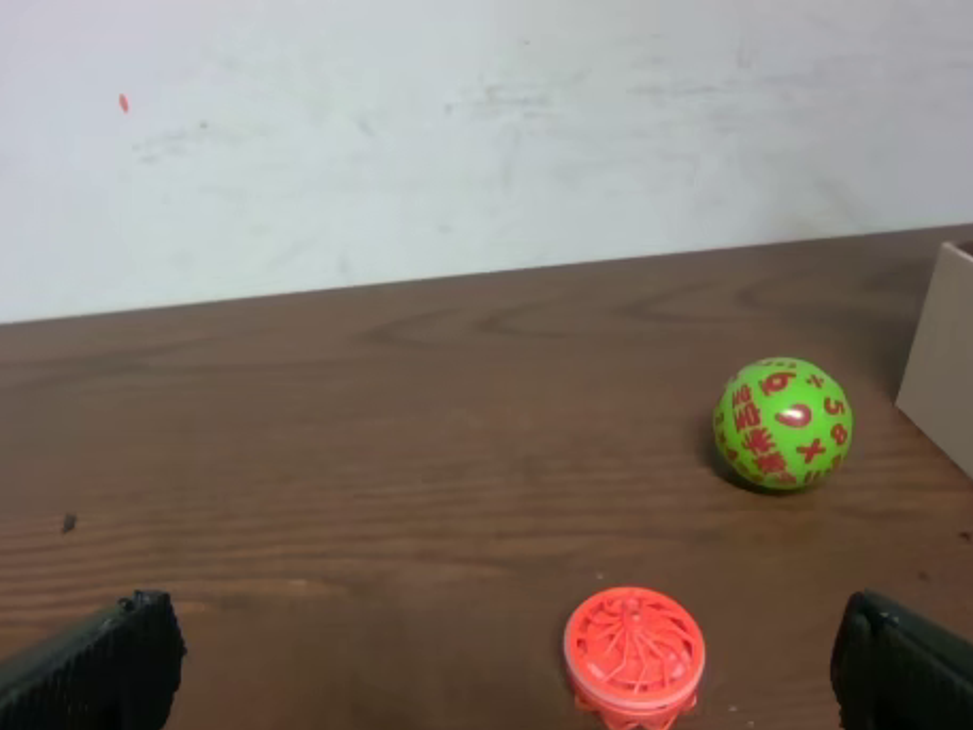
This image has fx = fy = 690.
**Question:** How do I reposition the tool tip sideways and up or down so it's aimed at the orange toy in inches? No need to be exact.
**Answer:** right 2 inches and down 5 inches

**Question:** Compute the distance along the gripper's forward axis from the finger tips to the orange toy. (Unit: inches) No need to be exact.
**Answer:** 5 inches

